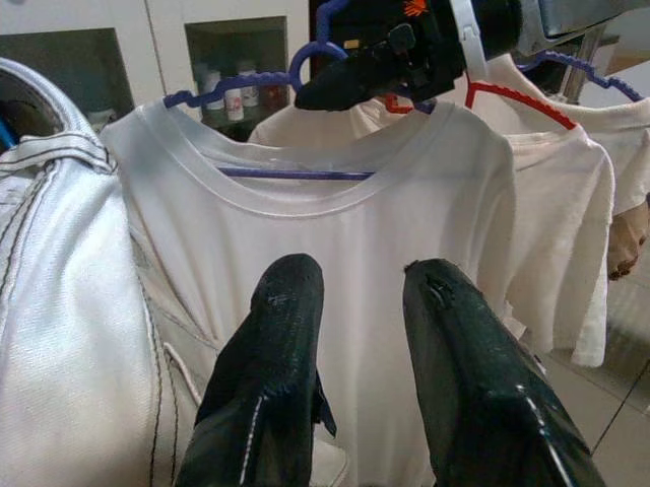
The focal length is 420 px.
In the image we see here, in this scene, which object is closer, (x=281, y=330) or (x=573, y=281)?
(x=281, y=330)

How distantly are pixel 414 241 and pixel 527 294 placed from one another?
0.169m

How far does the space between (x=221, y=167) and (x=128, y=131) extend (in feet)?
0.214

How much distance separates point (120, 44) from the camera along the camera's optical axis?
27.69 inches

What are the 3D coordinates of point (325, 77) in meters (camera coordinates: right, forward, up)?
(-0.001, 0.239, 0.096)

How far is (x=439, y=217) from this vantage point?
340mm

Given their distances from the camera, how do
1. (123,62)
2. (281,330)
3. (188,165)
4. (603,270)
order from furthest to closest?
1. (123,62)
2. (603,270)
3. (188,165)
4. (281,330)

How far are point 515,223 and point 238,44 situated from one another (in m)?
0.754

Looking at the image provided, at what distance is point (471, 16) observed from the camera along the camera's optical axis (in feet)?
0.683

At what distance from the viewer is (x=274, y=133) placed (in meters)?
0.374

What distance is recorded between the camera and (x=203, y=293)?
1.098ft

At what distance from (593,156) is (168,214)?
0.356 metres

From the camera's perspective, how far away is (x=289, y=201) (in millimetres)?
313

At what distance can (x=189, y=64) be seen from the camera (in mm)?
803

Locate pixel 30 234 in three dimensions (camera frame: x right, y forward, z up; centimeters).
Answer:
(-8.6, 11.9, 0.2)

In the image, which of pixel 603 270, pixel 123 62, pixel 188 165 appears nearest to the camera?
pixel 188 165

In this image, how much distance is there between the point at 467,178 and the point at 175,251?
0.237m

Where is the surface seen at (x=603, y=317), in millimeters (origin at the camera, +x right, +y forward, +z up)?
(286, 422, -77)

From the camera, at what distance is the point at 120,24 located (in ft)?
2.260

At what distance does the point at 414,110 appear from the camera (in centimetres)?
29.0

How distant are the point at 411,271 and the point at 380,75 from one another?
0.169 metres

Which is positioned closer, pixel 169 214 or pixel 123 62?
pixel 169 214
